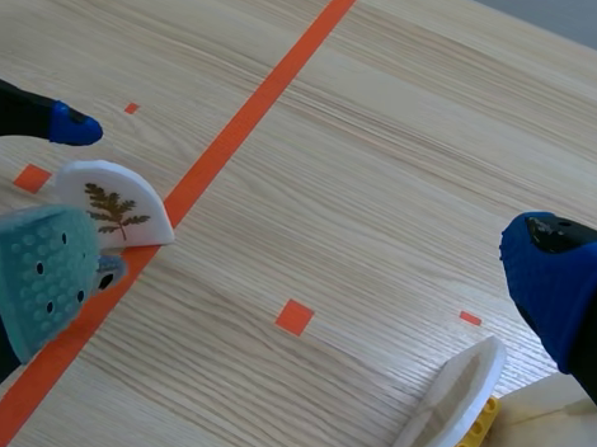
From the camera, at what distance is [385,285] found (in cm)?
34.6

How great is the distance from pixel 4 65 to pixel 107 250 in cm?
20.2

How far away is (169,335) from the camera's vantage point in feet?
1.061

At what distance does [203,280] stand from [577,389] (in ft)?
0.759

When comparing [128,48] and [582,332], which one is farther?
[128,48]

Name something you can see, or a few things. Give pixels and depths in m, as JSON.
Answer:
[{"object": "card", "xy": [116, 203], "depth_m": 0.304}]

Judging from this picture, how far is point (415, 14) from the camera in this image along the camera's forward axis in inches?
19.10

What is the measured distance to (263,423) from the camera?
0.300m

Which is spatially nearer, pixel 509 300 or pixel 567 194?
pixel 509 300

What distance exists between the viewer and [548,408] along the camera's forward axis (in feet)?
0.790

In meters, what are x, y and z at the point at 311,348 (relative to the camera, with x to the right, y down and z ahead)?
(0.009, 0.081, 0.323)

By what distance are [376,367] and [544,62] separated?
347 millimetres

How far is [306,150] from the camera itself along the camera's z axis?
39.8 cm

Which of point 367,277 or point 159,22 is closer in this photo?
point 367,277

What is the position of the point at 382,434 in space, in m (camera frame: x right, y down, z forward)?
(0.051, 0.128, 0.300)

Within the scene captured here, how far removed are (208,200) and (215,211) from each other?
11 mm

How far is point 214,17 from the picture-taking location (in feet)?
1.530

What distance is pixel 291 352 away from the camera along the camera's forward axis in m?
0.321
